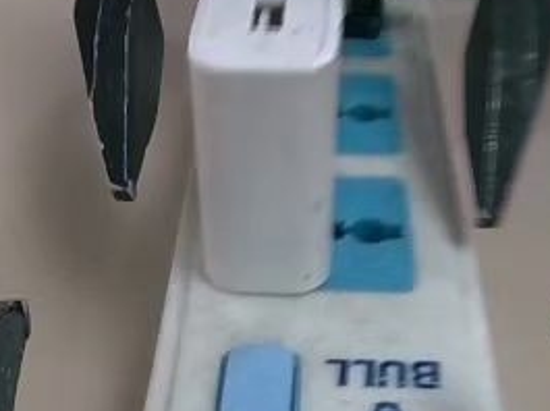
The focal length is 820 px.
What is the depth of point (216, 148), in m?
0.121
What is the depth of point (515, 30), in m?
0.156
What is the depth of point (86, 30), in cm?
16.7
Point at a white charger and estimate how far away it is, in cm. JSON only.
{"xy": [260, 144], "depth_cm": 11.9}
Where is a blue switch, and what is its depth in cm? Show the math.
Location: (256, 395)
Edges: (218, 394), (297, 399)
Size in pixels = sqrt((297 - 218)**2 + (399 - 394)**2) = 79 px
Real size ~ 1.2 cm
Distance = focal length * real size / size in pixels = 820 * 1.2 / 79 = 12.5 cm
